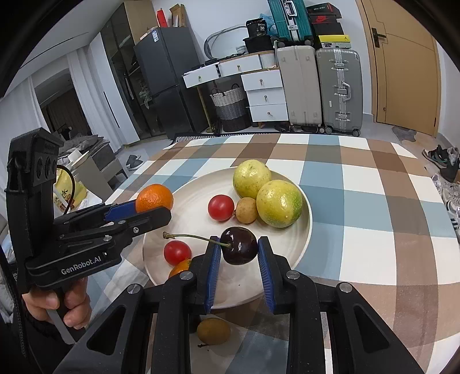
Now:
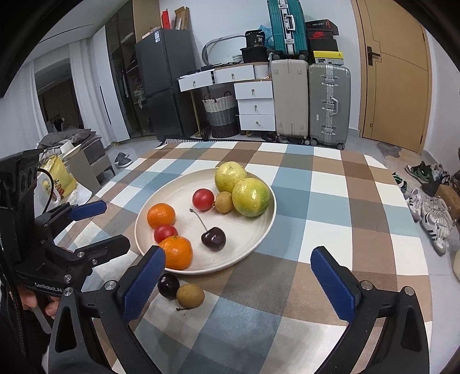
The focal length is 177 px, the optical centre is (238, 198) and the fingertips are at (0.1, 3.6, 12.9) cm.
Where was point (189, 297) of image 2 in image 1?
[212, 331]
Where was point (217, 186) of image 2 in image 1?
[237, 191]
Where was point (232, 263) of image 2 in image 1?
[262, 292]
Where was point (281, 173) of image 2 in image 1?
[307, 168]
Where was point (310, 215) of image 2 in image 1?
[347, 219]
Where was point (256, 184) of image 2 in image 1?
[286, 189]
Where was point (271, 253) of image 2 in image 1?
[307, 272]
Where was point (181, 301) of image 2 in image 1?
[203, 337]
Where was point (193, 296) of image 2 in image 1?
[217, 330]
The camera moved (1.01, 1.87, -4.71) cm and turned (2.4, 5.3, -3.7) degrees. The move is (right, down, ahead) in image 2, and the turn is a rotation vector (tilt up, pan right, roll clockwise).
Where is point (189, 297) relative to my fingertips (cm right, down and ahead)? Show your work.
Same point in image 1: (212, 331)
Lens distortion: too large to triangulate
Depth by eye ≈ 15.5 cm
Right of the camera ≈ -5.0 cm
Down from the camera ≈ 10.0 cm
From the fingertips = (right, down, depth) − fingertips = (-5.0, 10.0, 15.5) − (0.1, 3.6, 12.9) = (-5.1, 6.4, 2.6) cm
Would closing now pinch that exact spot? no
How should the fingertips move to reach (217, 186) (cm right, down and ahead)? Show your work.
Same point in image 1: (237, 191)
Lens distortion: small
With the camera's turn undone = (237, 191) rotated by (-2.4, -5.3, 3.7) degrees = (221, 198)
Disparity in y = 198 − 186 = 12 px
Pixels from centre = 198 − 198 = 0 px
Depth = (focal length × move down − pixels from centre × move ahead) / disparity = (177 × 1.87 − 0 × (-4.71)) / 12 = (330.99 − 0) / 12 = 330.99 / 12 = 27.6 cm
Right of the camera = (x − centre x) × depth / focal length = (217 − 238) × 27.6 / 177 = -3.3 cm
Down from the camera = (y − centre y) × depth / focal length = (186 − 198) × 27.6 / 177 = -1.9 cm
From the fingertips = (right, down, depth) − fingertips = (-3.3, -1.9, 27.6) − (0.1, 3.6, 12.9) = (-3.4, -5.5, 14.7) cm
Would closing now pinch that exact spot? no
